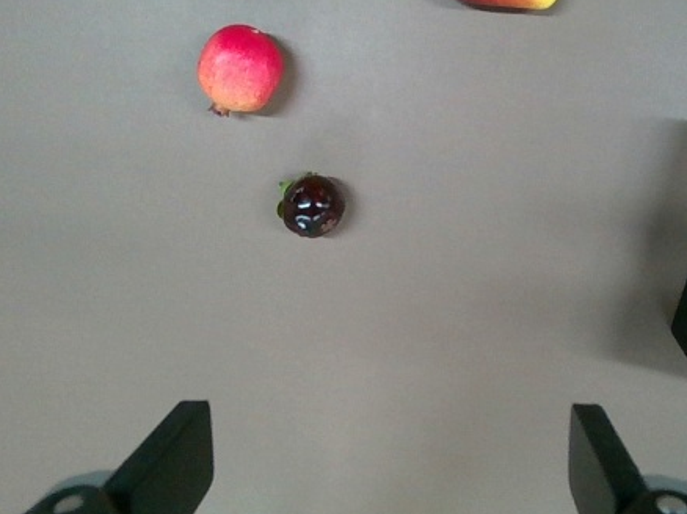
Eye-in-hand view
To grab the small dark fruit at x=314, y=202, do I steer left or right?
left

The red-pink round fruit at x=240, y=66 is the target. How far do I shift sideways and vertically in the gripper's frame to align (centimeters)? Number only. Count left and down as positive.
(15.6, -15.2)

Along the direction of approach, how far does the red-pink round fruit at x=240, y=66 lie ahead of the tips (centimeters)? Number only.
38.5

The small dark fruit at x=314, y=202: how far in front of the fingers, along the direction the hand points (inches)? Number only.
16.1

